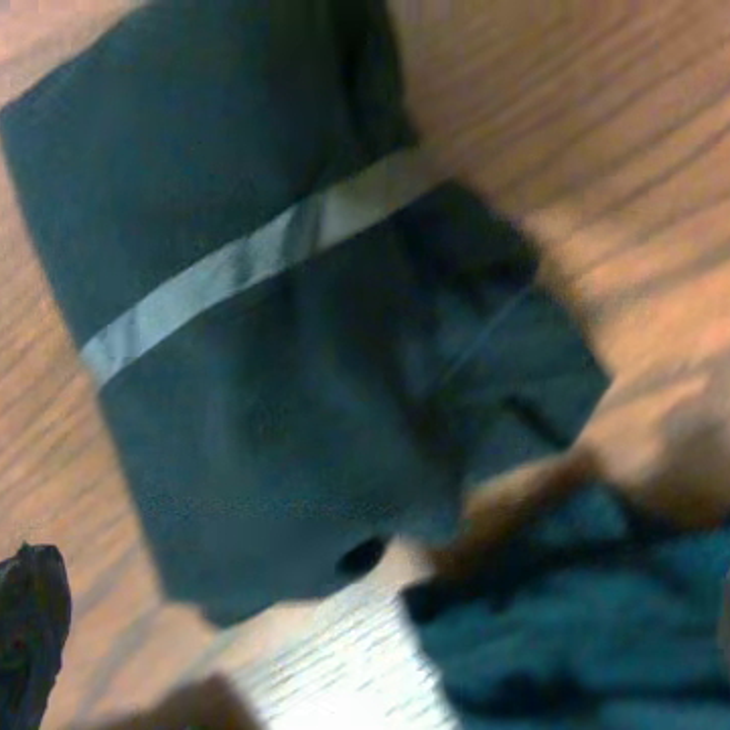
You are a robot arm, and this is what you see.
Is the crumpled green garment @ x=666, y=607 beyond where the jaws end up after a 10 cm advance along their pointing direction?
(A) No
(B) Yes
A
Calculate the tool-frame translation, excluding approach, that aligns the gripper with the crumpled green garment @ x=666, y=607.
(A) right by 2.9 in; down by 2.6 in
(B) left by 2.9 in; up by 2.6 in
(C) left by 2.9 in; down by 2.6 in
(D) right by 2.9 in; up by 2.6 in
A
